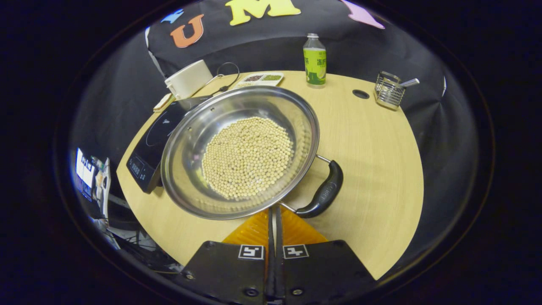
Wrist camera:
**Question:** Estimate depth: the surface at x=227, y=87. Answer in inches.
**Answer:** 18 inches.

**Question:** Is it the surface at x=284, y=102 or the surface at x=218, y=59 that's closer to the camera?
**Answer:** The surface at x=284, y=102.

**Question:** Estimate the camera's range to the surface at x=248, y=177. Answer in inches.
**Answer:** 8 inches.

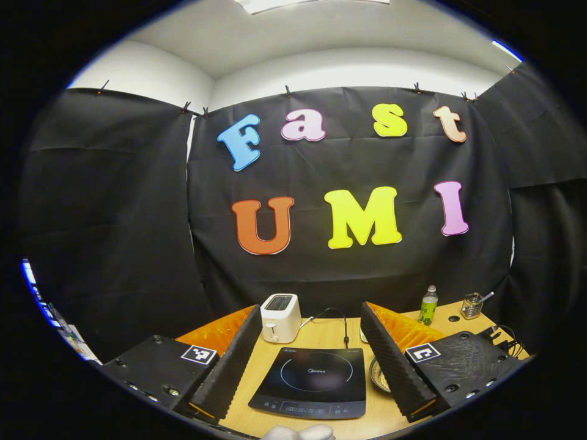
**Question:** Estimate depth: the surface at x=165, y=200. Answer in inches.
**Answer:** 32 inches.

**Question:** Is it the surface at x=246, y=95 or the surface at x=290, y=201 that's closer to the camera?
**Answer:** The surface at x=290, y=201.

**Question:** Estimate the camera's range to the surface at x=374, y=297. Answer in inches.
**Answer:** 31 inches.

